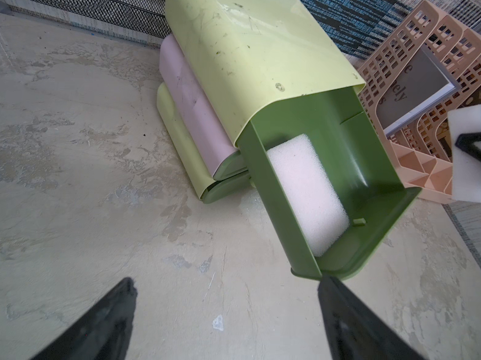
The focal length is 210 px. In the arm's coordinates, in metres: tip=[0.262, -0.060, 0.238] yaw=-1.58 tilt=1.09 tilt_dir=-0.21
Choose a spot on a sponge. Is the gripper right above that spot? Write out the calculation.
Sponge: pixel (321, 215)
Where the gripper would land: (172, 306)
Offset right in the picture ≈ 0.122 m
Offset up in the picture ≈ 0.071 m
Picture right, in the arm's axes = (cos(yaw), sin(yaw)) = (cos(-1.58), sin(-1.58)) = (-0.009, -1.000)
Picture up, in the arm's axes = (-sin(yaw), cos(yaw)) = (1.000, -0.009)
Move = offset right · picture right + offset up · picture up = 0.122 · (-0.009, -1.000) + 0.071 · (1.000, -0.009) = (0.070, -0.123) m
New position = tip + move = (0.262, -0.060) + (0.070, -0.123) = (0.332, -0.183) m
Length of the move = √(0.070² + (-0.123)²) = 0.142 m
Lined up (within 0.02 m)? 0.142 ≥ 0.02, so no
